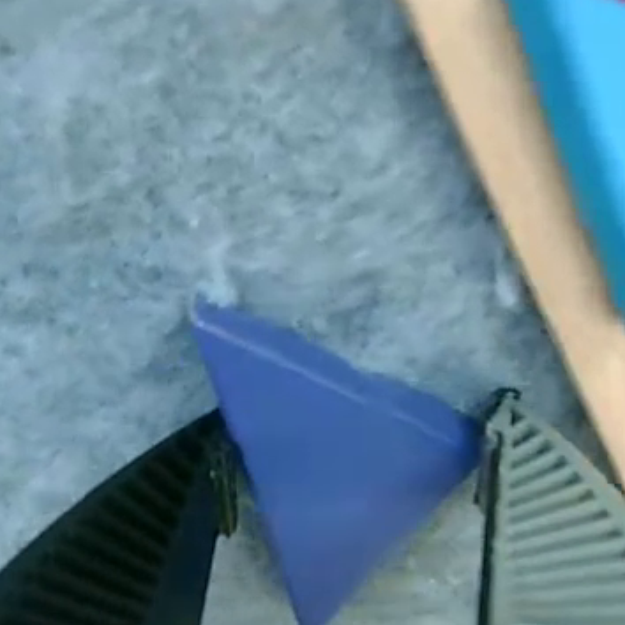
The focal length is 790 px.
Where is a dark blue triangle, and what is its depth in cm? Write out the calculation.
Position in the image: (355, 454)
Edge pixels: (247, 471), (442, 402)
Apparent size = √((442 − 247)² + (471 − 402)²) = 207 px
Real size ≈ 3.0 cm
Distance from the camera = focal length × real size ÷ apparent size = 790 × 3.0 ÷ 207 = 11.4 cm
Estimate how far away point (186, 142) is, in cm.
9.4
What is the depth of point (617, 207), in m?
0.085
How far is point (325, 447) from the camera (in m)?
0.113
